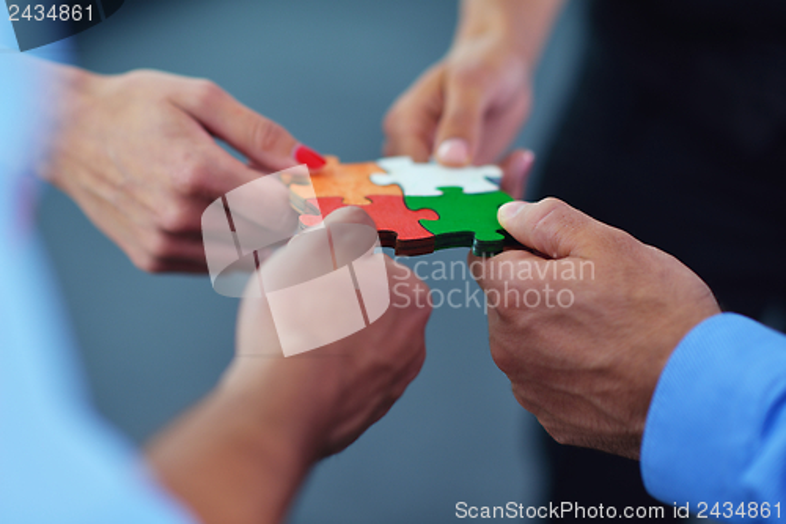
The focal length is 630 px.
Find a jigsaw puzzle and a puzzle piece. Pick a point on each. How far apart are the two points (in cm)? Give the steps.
Jigsaw puzzle: pixel (412, 203), depth ≈ 33.1 cm
Puzzle piece: pixel (385, 221), depth ≈ 31.2 cm
Difference in the image plane ≈ 1.7 cm
Depth difference = 33.1 - 31.2 = 1.9 cm
Total distance = √(difference in the image plane² + depth difference²) = √(1.7² + 1.9²) = 2.5 cm
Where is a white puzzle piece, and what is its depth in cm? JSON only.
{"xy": [434, 177], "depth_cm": 37.7}
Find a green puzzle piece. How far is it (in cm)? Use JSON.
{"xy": [464, 219], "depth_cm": 31.6}
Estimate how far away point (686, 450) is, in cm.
24.4
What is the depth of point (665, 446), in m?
0.249
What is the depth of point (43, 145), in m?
0.404
